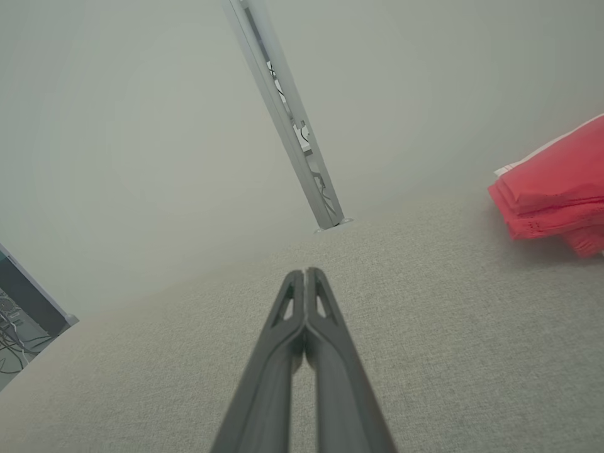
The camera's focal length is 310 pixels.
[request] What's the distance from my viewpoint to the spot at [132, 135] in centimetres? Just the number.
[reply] 76.6
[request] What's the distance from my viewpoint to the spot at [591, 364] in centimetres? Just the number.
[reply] 16.6
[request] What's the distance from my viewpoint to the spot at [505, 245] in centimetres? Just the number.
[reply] 27.9
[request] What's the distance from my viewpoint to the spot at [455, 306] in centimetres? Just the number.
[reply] 23.8
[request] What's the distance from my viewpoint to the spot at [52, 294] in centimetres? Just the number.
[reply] 101.7
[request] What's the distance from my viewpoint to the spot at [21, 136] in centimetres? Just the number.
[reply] 79.2
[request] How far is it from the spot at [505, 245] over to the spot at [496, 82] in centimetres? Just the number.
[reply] 51.5
